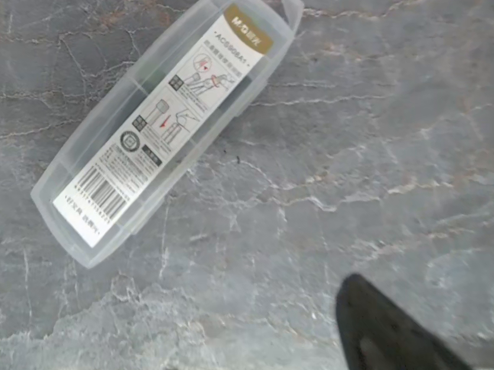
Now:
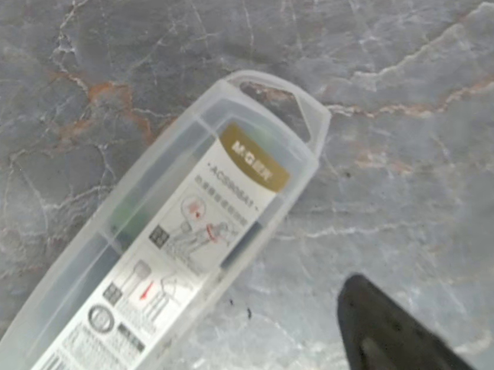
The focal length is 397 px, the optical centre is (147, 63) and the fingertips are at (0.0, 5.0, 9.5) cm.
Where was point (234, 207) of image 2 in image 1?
[232, 63]
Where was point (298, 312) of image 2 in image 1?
[275, 160]
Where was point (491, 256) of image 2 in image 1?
[418, 123]
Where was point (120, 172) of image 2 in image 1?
[144, 49]
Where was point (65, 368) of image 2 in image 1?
[101, 177]
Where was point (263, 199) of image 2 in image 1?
[253, 59]
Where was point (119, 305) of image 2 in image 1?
[143, 131]
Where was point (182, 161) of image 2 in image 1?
[195, 30]
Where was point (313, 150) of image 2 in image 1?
[291, 28]
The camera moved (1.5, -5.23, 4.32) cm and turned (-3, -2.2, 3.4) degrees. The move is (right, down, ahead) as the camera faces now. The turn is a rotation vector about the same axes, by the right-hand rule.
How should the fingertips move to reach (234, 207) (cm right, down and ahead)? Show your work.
Same point in image 1: (232, 63)
Lens distortion: small
Corrected for the turn = (232, 63) rotated by (3, 2.2, -3.4) degrees = (247, 37)
Disparity in y = 37 − 207 = -170 px
Pixels from centre = 37 − 63 = -26 px
Depth = (focal length × move down − pixels from centre × move ahead) ÷ disparity = (397 × (-5.23) − (-26) × 4.32) ÷ (-170) = (-2076.31 − (-112.32)) ÷ (-170) = -1963.99 ÷ (-170) = 11.6 cm
Right of the camera ≈ 2.6 cm
Down from the camera ≈ 3.9 cm
Offset = (right, down, depth) − fingertips = (2.6, 3.9, 11.6) − (0.0, 5.0, 9.5) = (2.6, -1.1, 2.1) cm
Between the fingers? no
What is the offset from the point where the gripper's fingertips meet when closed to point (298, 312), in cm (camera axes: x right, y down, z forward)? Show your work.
Same point in image 1: (275, 160)
Lens distortion: small
Corrected for the turn = (275, 160) rotated by (3, 2.2, -3.4) degrees = (296, 131)
Disparity in y = 131 − 312 = -181 px
Pixels from centre = 131 − 63 = 68 px
Depth = (focal length × move down − pixels from centre × move ahead) ÷ disparity = (397 × (-5.23) − 68 × 4.32) ÷ (-181) = (-2076.31 − 293.76) ÷ (-181) = -2370.07 ÷ (-181) = 13.1 cm
Right of the camera ≈ 5.0 cm
Down from the camera ≈ 7.7 cm
Offset = (right, down, depth) − fingertips = (5.0, 7.7, 13.1) − (0.0, 5.0, 9.5) = (5.0, 2.7, 3.6) cm
Between the fingers? no
